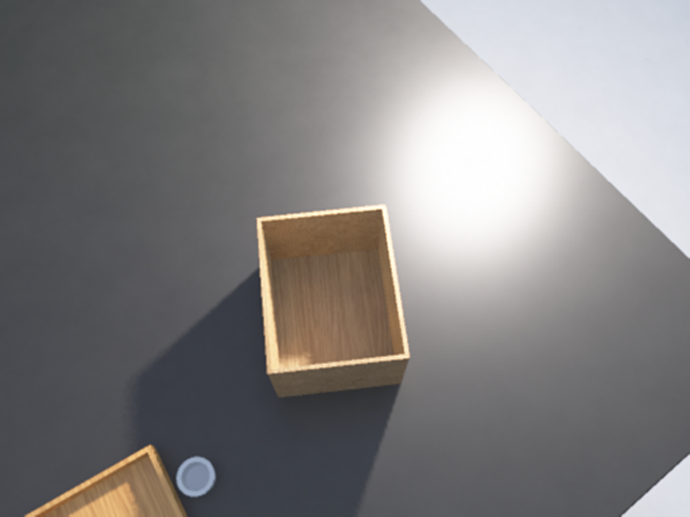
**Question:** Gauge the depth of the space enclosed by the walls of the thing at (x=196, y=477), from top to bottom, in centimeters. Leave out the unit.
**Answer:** 1.4

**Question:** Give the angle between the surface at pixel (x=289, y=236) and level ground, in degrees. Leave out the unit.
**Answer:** 90

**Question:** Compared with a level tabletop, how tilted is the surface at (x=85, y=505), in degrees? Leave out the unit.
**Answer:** 0

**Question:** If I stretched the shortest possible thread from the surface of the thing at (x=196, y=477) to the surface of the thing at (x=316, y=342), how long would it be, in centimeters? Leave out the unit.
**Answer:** 9.6

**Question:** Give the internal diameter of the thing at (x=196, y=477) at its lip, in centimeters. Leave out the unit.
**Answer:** 2.9

